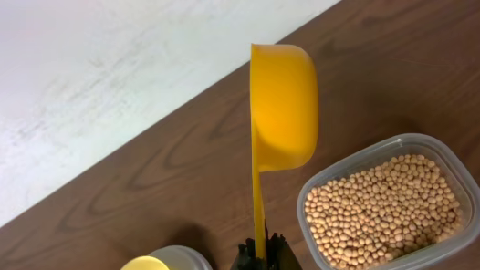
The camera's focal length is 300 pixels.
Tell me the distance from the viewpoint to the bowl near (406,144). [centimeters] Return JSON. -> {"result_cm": 29.9}
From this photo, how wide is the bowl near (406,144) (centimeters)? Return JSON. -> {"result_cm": 16.0}
